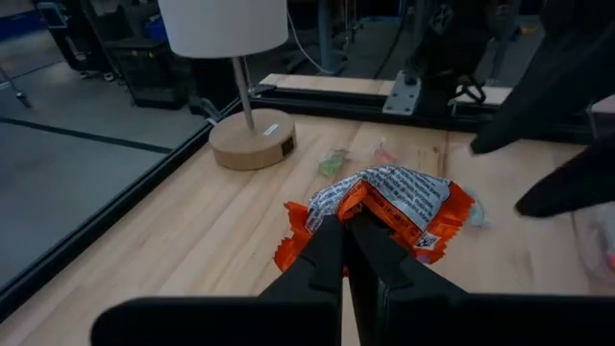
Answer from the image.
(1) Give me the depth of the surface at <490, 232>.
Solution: 13.4 inches
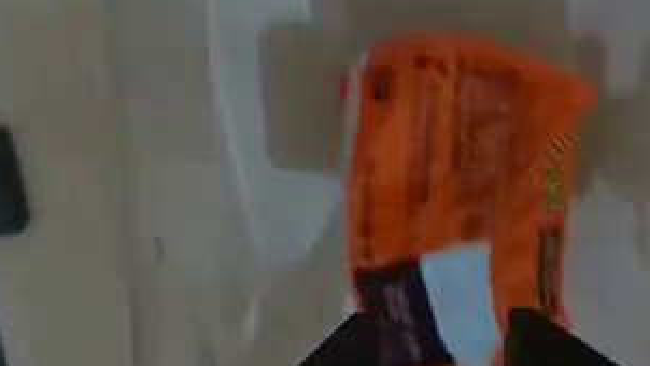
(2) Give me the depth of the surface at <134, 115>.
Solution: 6.4 inches
